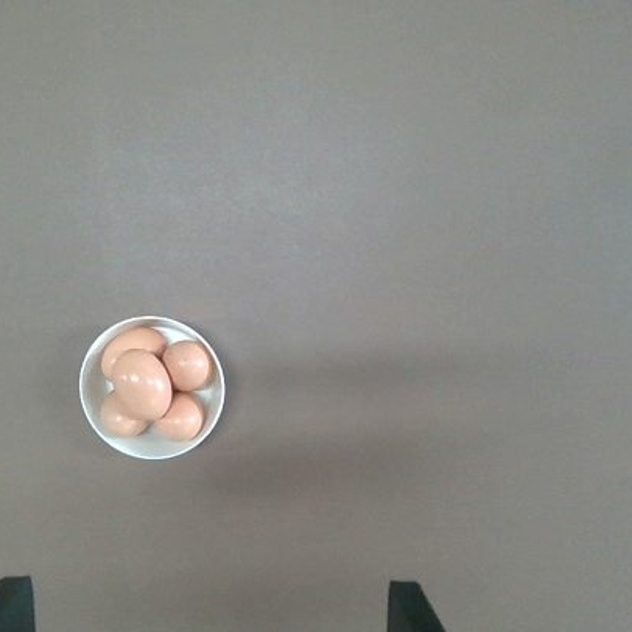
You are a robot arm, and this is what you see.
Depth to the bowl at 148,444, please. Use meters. 0.513m
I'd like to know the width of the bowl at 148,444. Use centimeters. 12.2cm
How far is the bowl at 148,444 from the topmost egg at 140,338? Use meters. 0.090m
